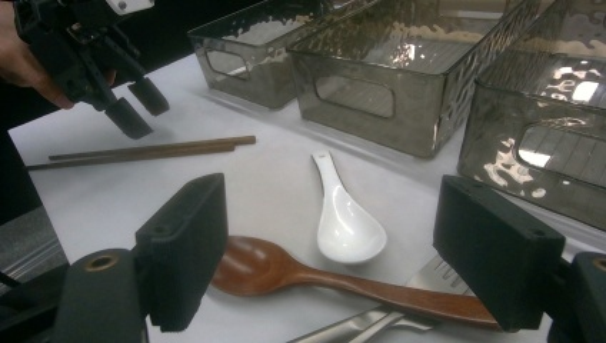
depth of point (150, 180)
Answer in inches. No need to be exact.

12 inches

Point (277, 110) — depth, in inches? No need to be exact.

14 inches

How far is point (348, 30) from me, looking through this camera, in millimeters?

370 millimeters

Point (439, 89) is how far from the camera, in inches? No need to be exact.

9 inches

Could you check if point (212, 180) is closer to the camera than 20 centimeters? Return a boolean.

true

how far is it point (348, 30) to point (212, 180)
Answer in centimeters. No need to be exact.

34 centimeters

